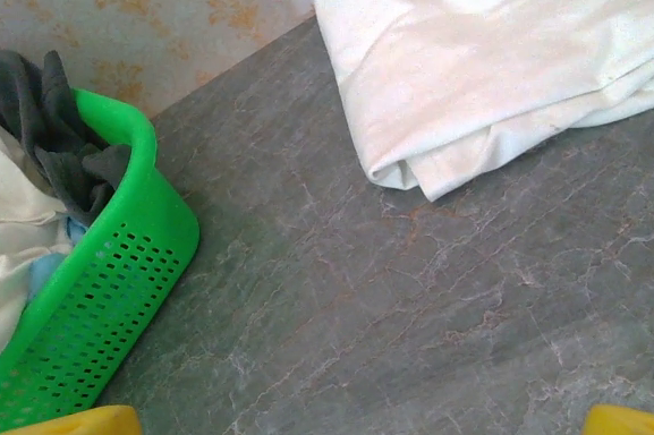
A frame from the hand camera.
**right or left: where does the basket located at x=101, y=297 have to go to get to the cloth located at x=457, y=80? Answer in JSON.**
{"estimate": "right"}

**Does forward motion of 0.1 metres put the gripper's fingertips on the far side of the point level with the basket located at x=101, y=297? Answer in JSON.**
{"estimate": false}

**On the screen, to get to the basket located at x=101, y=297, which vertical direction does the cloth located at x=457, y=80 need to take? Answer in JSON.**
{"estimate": "down"}

